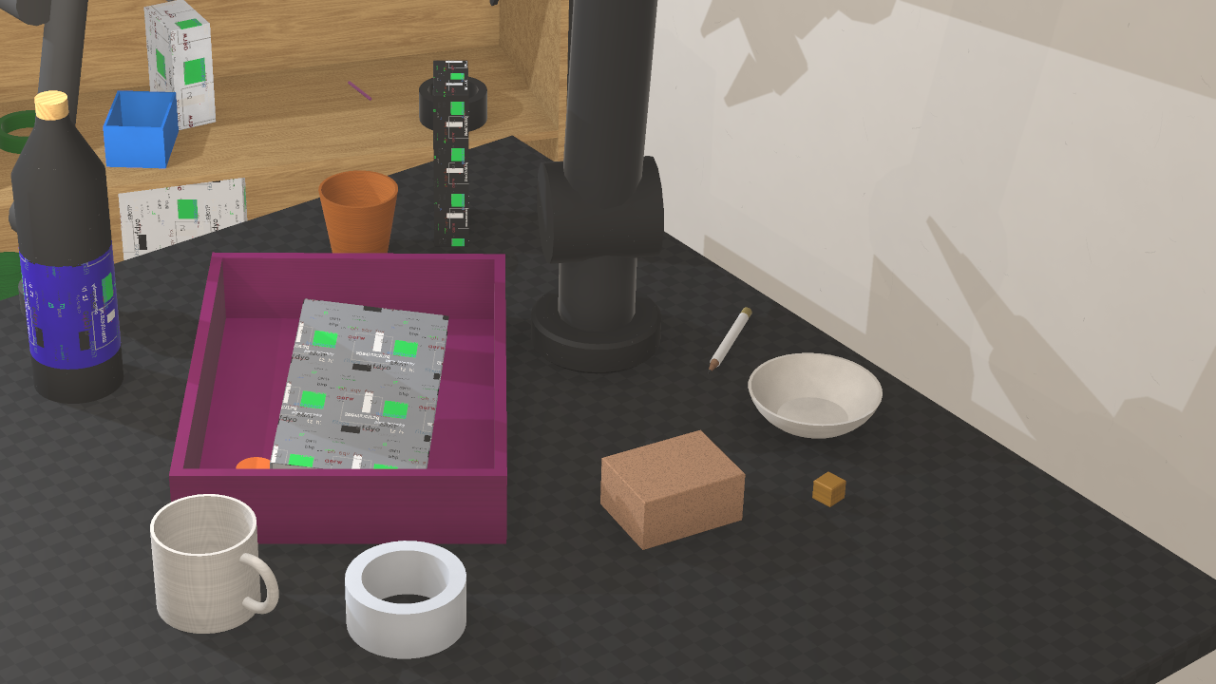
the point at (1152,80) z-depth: 2.39 m
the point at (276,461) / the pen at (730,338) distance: 0.53 m
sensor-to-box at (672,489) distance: 2.24 m
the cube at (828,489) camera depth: 2.31 m
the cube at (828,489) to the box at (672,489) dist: 0.16 m
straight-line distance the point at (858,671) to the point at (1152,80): 0.68 m
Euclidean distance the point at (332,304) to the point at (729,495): 0.44 m
